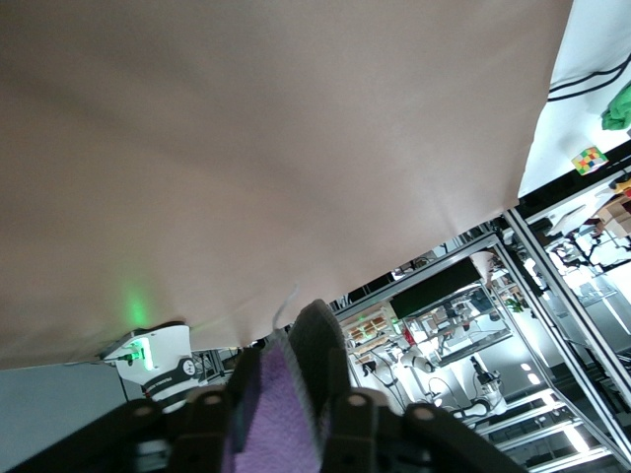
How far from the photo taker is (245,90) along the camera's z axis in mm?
393

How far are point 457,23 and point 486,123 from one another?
11.98 inches

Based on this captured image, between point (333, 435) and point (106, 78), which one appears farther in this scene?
point (106, 78)

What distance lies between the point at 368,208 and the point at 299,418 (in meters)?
0.70

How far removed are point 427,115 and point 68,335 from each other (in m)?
0.79

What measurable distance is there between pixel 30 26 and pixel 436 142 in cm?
58.1

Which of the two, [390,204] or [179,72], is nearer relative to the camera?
[179,72]

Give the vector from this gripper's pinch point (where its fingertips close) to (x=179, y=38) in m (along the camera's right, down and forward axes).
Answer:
(-0.105, -0.230, 0.151)

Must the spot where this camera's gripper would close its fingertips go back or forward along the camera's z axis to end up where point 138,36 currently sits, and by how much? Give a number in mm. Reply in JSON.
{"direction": "forward", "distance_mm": 136}

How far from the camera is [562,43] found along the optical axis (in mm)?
581

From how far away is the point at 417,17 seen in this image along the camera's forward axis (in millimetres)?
402

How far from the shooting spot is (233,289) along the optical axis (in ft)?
3.03

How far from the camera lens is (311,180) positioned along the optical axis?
61.5 cm

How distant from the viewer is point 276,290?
3.566 ft

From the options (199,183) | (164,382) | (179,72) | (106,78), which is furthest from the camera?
(164,382)

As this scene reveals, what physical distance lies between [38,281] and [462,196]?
950 mm

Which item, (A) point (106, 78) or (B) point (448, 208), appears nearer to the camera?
(A) point (106, 78)

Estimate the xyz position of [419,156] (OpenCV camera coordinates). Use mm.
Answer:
(186, -156, 703)

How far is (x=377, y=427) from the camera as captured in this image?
110 mm

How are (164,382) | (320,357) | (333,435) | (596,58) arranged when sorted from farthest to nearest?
1. (164,382)
2. (596,58)
3. (320,357)
4. (333,435)

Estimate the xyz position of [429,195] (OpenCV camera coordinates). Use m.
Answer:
(0.264, -0.108, 0.911)

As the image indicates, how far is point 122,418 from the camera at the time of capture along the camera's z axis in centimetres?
10.7

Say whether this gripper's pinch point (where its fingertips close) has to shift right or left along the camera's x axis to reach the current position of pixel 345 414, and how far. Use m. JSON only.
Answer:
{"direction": "right", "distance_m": 0.018}

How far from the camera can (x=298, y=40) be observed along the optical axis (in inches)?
14.41

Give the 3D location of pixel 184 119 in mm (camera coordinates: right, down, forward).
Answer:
(-138, -125, 394)

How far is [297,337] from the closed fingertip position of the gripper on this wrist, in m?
0.02

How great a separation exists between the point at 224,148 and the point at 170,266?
30.7 centimetres
